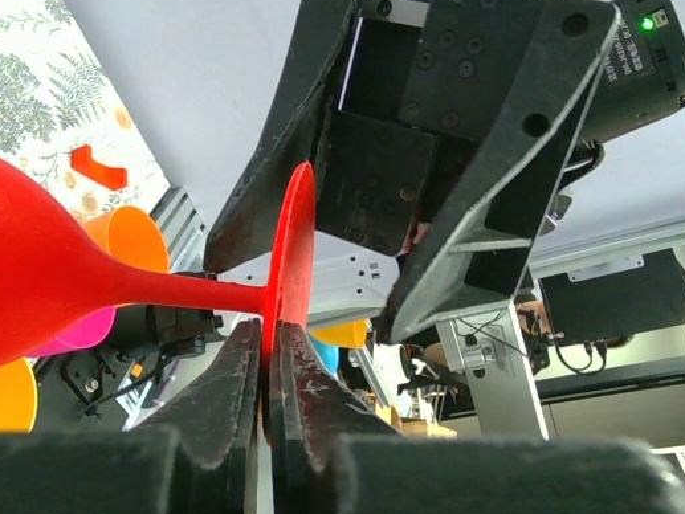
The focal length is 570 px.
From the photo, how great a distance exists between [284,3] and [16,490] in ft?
2.60

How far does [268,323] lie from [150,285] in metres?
0.05

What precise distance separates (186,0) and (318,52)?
0.64 m

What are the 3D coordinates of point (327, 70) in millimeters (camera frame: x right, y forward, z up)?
(-6, 198, 64)

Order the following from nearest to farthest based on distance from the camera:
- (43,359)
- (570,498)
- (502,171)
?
(570,498) < (502,171) < (43,359)

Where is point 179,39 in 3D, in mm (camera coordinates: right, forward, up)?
(-227, 771, 303)

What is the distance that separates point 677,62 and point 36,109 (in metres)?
0.63

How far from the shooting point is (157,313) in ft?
1.98

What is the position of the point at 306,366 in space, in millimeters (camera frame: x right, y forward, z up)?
(-7, 106, -20)

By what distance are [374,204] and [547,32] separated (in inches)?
3.31

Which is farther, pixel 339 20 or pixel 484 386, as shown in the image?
pixel 484 386

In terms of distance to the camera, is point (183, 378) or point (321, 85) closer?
point (321, 85)

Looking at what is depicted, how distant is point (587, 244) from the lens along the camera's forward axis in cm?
88.0

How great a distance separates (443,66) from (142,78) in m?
0.70

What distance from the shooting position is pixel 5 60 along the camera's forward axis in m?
0.60

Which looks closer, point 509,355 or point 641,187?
point 641,187

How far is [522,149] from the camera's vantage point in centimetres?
17.4

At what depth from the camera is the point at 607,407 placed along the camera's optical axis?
4.65 m

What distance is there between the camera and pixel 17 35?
625mm

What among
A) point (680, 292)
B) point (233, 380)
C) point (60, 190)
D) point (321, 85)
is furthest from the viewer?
point (680, 292)

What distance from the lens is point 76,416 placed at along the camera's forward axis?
0.56m

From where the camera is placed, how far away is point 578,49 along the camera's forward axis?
7.00 inches

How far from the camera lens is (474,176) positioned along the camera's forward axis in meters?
0.17
